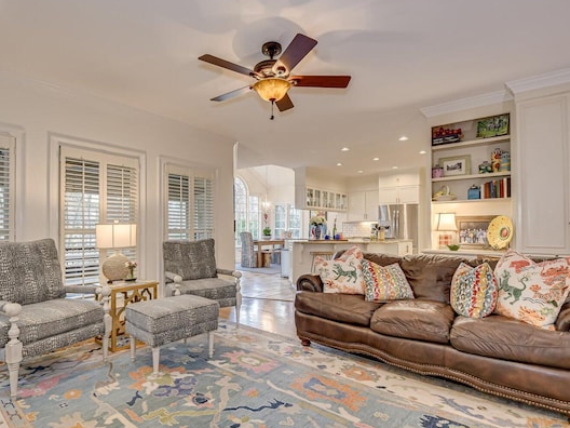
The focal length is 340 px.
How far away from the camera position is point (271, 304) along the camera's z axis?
5.17m

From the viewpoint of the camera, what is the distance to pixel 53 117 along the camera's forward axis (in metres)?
3.49

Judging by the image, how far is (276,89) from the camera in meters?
2.61

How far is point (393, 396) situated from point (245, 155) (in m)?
5.30

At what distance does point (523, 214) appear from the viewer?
370 centimetres

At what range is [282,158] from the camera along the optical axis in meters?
7.19

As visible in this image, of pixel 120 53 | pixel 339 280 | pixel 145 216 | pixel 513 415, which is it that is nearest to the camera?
pixel 513 415

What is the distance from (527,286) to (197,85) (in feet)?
11.2

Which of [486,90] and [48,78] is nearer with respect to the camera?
[48,78]

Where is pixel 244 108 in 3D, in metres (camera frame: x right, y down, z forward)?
(-0.51, -1.31, 4.22)

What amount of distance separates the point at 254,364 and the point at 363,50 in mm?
2784

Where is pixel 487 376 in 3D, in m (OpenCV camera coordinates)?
(1.33, 1.08, 2.33)

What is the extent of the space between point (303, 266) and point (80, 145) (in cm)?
425

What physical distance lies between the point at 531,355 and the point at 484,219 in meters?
2.80

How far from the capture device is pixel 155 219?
4.44m

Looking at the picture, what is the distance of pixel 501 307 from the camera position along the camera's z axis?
8.66 ft

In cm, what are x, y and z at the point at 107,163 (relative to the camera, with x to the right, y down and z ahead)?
(-211, -60, 394)

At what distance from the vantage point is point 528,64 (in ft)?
10.7

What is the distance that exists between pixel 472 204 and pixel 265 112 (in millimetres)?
2987

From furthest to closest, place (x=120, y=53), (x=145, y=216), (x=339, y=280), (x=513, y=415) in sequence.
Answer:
1. (x=145, y=216)
2. (x=339, y=280)
3. (x=120, y=53)
4. (x=513, y=415)

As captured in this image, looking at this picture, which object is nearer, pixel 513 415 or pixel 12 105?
pixel 513 415

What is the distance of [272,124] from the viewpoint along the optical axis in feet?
16.1

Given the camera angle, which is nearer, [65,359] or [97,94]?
[65,359]
